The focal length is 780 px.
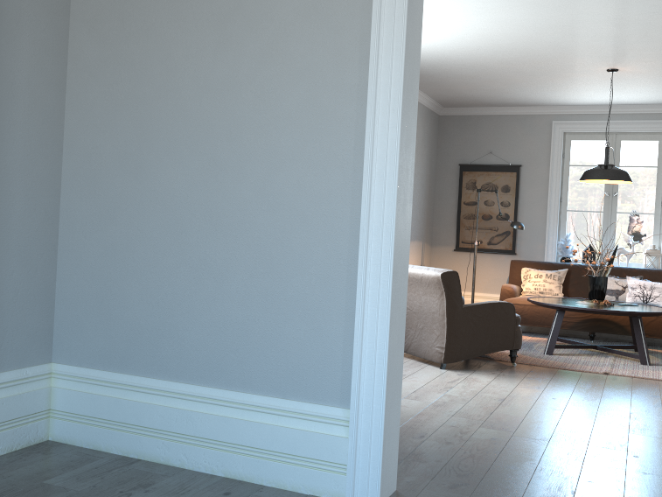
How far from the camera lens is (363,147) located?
10.1 ft

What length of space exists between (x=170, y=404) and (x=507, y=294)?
610 centimetres

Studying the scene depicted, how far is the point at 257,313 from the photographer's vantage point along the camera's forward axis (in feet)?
10.7

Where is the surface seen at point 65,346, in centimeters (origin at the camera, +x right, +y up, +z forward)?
(-126, -46, 362)

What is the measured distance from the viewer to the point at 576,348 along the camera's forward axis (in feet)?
24.6

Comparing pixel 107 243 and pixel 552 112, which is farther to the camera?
pixel 552 112

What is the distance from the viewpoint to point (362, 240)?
3.03m

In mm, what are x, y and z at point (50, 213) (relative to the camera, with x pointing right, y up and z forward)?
(-1318, 166, 3572)

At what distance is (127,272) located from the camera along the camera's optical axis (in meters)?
3.49

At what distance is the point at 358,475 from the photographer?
306cm

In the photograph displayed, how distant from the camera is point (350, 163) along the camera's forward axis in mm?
3095

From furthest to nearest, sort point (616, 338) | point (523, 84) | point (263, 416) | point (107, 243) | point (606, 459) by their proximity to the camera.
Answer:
point (616, 338)
point (523, 84)
point (606, 459)
point (107, 243)
point (263, 416)

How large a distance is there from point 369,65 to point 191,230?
3.45 ft

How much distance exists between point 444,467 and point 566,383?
267 cm

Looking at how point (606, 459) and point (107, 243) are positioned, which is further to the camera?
point (606, 459)

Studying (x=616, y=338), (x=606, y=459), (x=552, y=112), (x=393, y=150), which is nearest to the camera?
(x=393, y=150)

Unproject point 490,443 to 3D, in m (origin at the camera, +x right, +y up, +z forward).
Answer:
(0.82, -1.01, 4.10)

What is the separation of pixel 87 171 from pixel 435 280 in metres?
3.37

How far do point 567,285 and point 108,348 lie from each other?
6725 millimetres

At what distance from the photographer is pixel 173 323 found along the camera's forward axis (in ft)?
11.1

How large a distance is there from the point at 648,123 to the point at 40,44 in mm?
7828

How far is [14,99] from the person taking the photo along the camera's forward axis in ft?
10.9

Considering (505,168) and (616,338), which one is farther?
(505,168)
